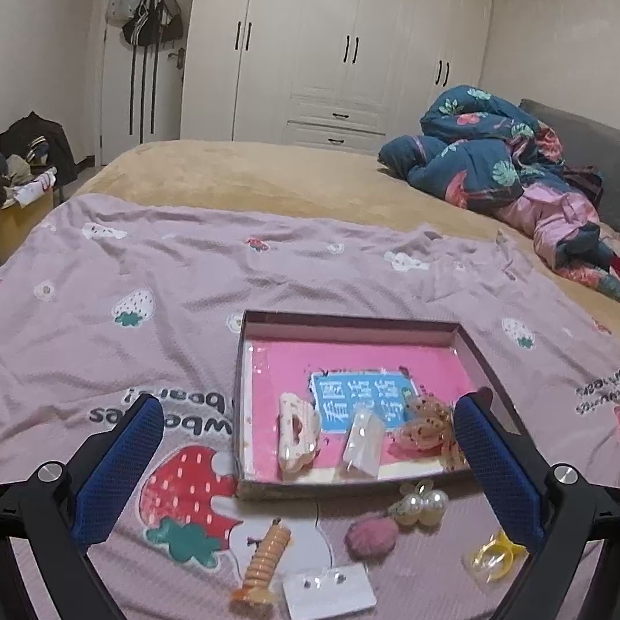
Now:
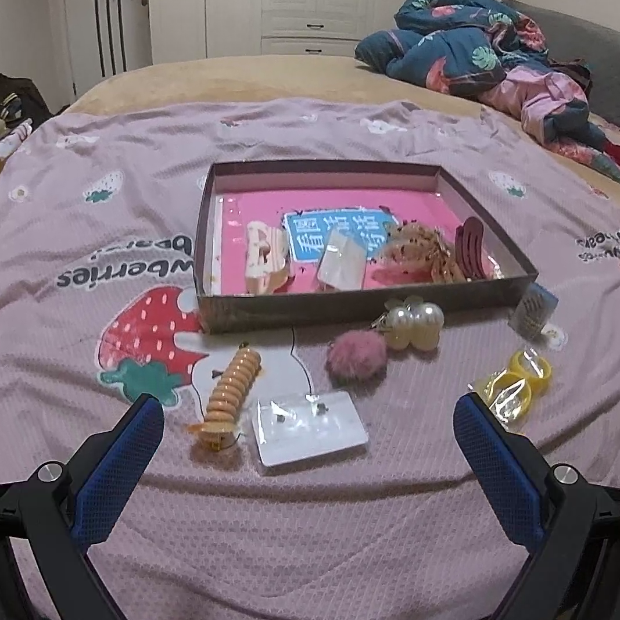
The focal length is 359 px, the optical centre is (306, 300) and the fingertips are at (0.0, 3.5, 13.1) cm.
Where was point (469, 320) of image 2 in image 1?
[470, 492]
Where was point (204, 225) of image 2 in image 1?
[238, 385]
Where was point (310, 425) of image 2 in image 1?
[331, 591]
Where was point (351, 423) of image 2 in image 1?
[364, 591]
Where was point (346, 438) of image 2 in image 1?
[359, 602]
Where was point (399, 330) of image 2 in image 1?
[410, 515]
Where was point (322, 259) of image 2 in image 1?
[348, 438]
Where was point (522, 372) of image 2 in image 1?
[508, 542]
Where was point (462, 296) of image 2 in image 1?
[467, 475]
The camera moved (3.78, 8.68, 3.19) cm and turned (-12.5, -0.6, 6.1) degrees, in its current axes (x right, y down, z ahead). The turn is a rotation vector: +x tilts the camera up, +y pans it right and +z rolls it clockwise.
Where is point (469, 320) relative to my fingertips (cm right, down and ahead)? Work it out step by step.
Same point in image 1: (470, 492)
Lens distortion: too large to triangulate
Estimated depth: about 28.8 cm
Right of the camera: about 14.1 cm
Down from the camera: about 1.7 cm
Offset = (right, down, depth) - fingertips = (14.1, 1.7, 28.8) - (0.0, 3.5, 13.1) = (14.1, -1.8, 15.7) cm
Would closing now pinch that exact spot? no
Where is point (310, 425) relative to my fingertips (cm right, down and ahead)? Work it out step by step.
Same point in image 1: (331, 591)
Lens distortion: too large to triangulate
Estimated depth: about 20.5 cm
Right of the camera: about 0.2 cm
Down from the camera: about 7.5 cm
Offset = (right, down, depth) - fingertips = (0.2, 7.5, 20.5) - (0.0, 3.5, 13.1) = (0.2, 4.0, 7.4) cm
Would closing now pinch that exact spot? no
